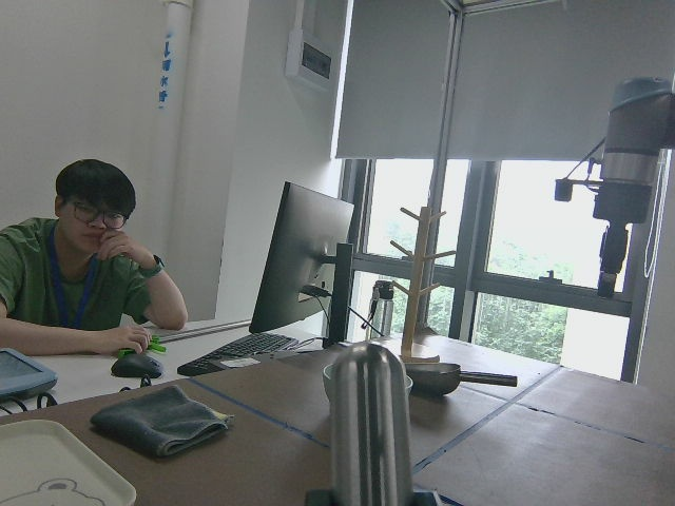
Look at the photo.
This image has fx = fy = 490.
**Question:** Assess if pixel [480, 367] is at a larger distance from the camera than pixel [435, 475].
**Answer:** yes

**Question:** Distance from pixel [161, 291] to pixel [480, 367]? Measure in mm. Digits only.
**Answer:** 981

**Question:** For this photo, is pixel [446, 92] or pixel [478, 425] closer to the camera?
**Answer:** pixel [478, 425]

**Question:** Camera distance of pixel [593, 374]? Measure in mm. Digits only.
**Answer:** 1106

